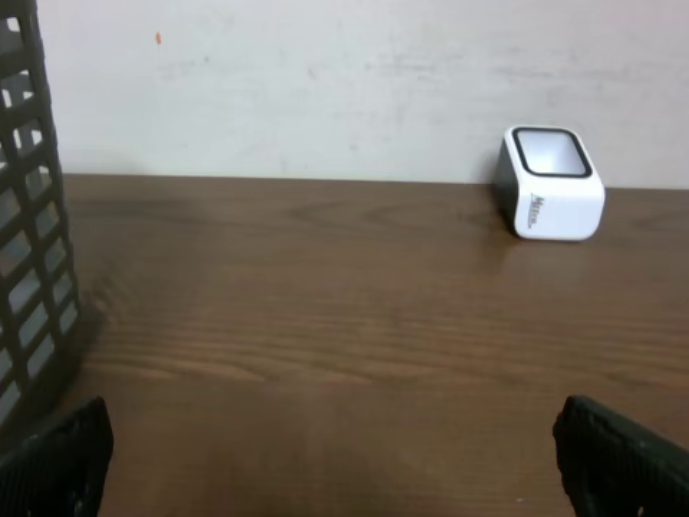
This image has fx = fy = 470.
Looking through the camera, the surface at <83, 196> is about 0.54 metres away.
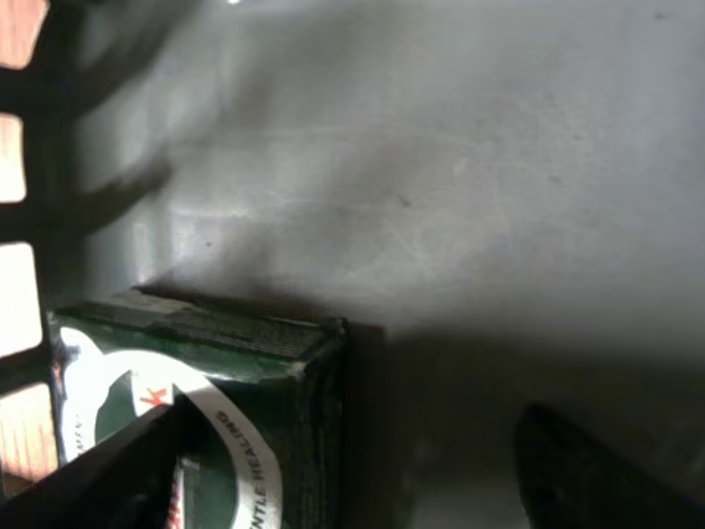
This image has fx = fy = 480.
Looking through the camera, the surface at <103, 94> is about 0.11 metres away.
